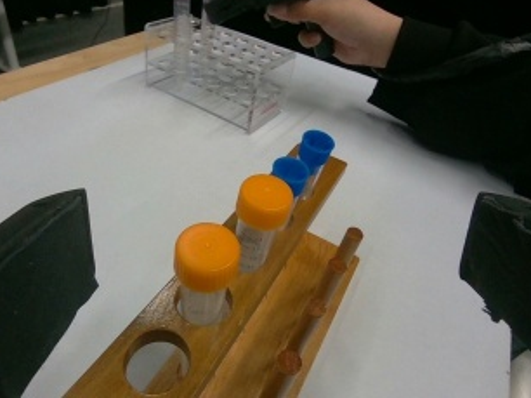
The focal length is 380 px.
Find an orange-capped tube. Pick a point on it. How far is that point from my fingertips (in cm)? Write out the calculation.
Where the fingertips would meet: pixel (273, 215), depth ≈ 11.4 cm
Orange-capped tube: pixel (264, 193), depth ≈ 14.4 cm
Ahead = object depth - fingertip depth = 14.4 - 11.4 = 3.0 cm
Right of the fingertips ≈ -0.1 cm
Down from the fingertips ≈ -0.6 cm
Distance = sqrt(ahead^2 + right^2 + down^2) = sqrt(3.0^2 + (-0.1)^2 + (-0.6)^2) = 3.1 cm
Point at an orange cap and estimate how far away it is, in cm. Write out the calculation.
Location: (207, 245)
Edges: (204, 291), (210, 224)
Apparent size = sqrt((210 - 204)^2 + (291 - 224)^2) = 67 px
True size ≈ 2.2 cm
Distance from the camera = focal length * true size / apparent size = 380 * 2.2 / 67 = 12.5 cm
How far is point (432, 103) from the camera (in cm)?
39.8
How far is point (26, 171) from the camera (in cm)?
32.1
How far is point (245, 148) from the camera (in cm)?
39.1
